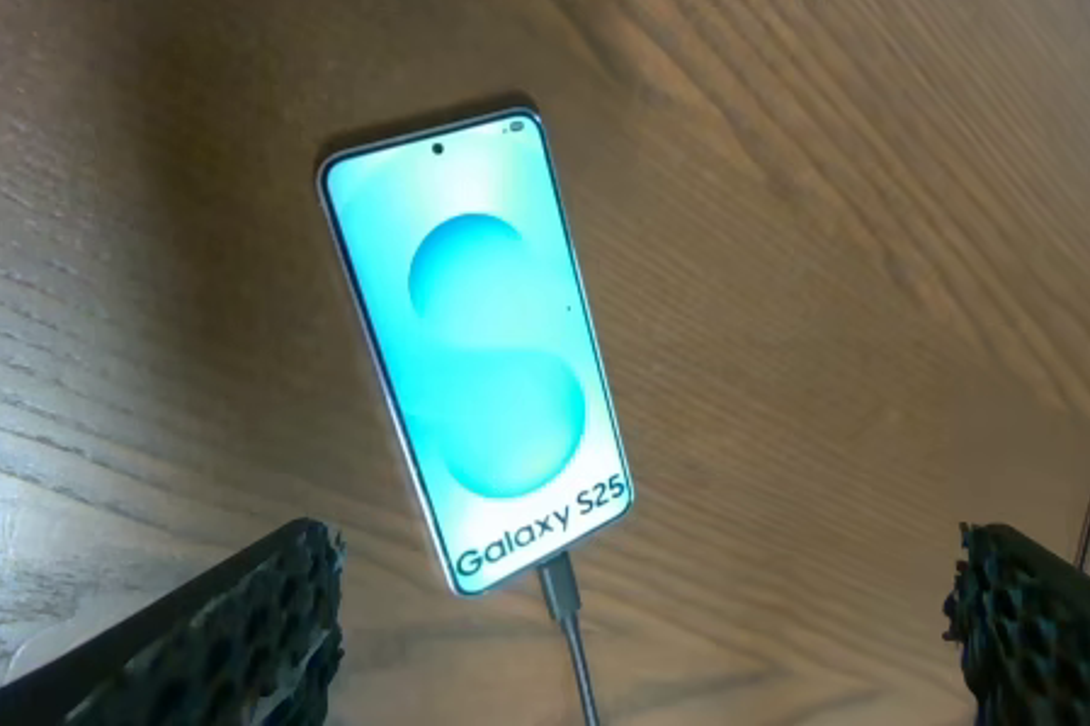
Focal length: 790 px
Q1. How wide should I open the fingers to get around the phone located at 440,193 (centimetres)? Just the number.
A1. 6.8

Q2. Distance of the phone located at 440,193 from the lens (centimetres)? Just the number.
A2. 22.9

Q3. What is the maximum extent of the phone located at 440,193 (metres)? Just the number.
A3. 0.143

